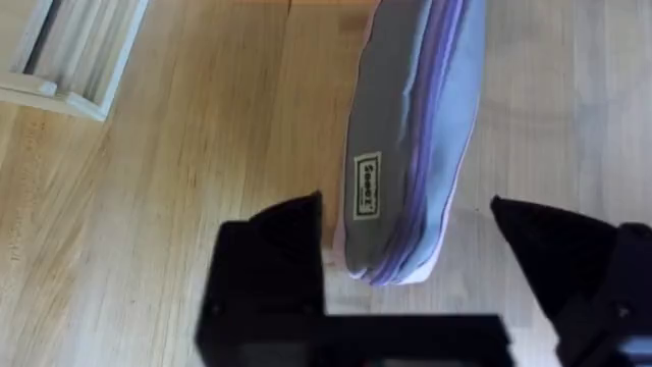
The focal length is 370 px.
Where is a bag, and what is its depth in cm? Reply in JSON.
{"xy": [409, 133], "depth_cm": 19.0}
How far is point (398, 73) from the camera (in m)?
0.211
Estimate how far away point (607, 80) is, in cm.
28.1
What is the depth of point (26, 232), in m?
0.303
